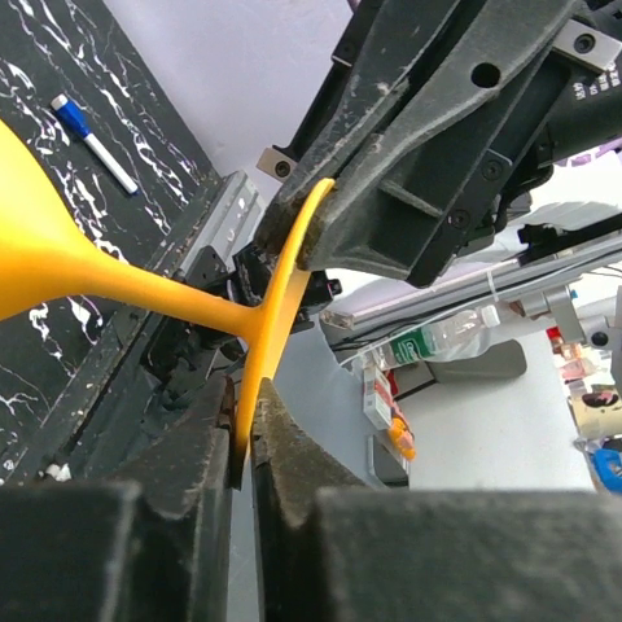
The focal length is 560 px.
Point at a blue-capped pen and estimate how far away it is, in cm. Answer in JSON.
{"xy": [91, 141], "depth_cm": 51.6}
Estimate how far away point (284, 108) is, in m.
0.708
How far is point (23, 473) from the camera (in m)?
0.361
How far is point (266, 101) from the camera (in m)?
0.707
